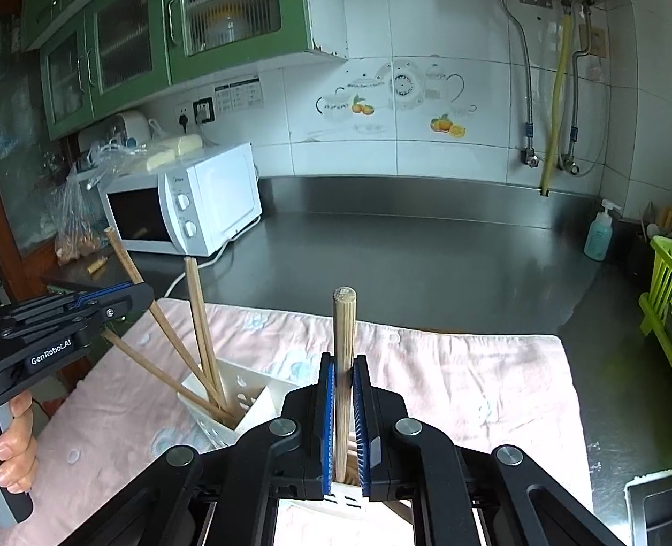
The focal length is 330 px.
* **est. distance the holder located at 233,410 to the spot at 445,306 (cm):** 42
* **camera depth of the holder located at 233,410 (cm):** 32
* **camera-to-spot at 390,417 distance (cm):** 8
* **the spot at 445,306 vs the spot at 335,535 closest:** spot at 335,535
